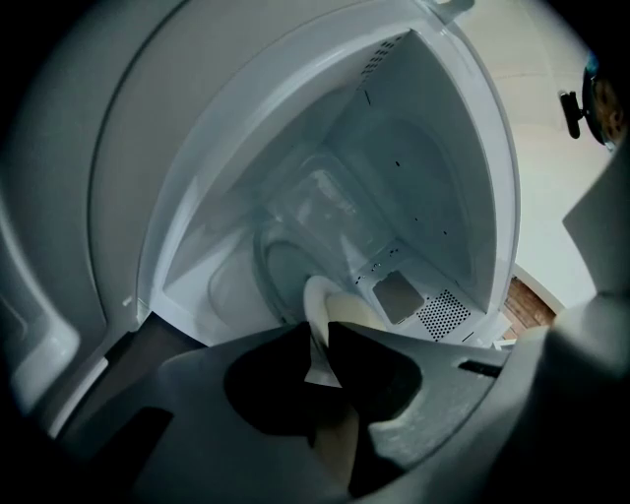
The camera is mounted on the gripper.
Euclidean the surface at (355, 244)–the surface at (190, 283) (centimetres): 32.5
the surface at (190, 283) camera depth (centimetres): 8.2
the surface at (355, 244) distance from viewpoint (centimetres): 35.0
